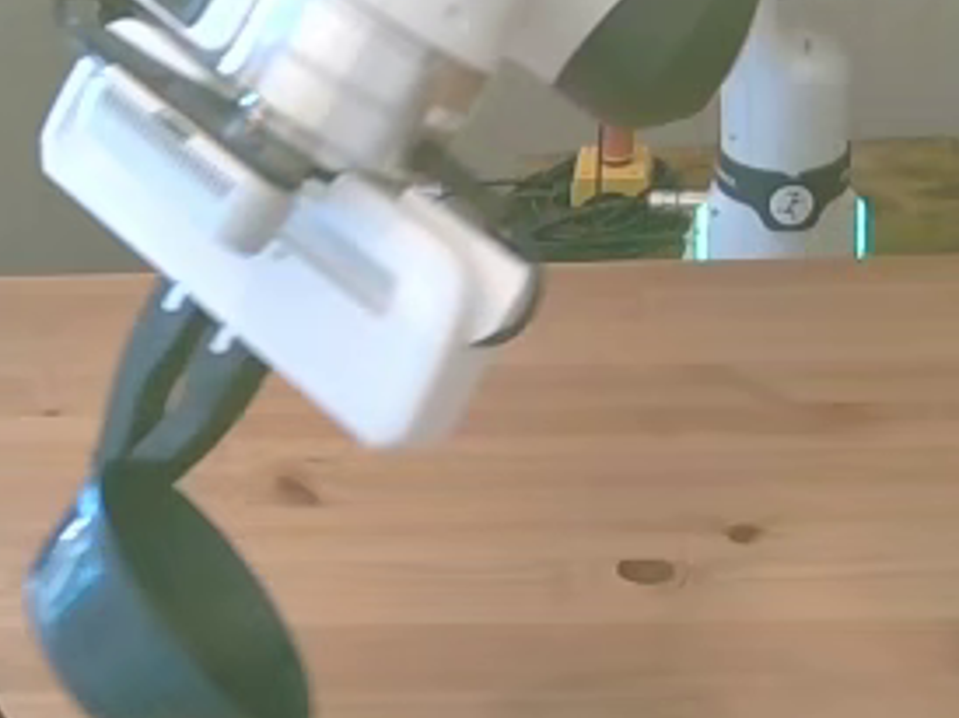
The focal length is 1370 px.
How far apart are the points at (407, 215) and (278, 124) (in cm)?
5.2
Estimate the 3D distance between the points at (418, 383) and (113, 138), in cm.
16.3
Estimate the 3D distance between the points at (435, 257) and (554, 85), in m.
0.137
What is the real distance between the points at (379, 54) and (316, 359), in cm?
10.6
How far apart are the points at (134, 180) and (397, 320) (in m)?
0.129
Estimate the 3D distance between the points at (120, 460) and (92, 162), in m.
0.114
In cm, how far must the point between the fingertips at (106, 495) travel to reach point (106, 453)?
2.3
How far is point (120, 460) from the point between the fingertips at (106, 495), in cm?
2.6
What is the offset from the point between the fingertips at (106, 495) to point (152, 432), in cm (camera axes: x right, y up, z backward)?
2.5, 2.6, 2.4
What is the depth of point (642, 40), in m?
0.529
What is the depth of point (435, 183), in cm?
46.9
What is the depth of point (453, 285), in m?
0.453
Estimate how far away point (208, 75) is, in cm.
48.7
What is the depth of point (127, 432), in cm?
52.0
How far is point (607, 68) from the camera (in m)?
0.537
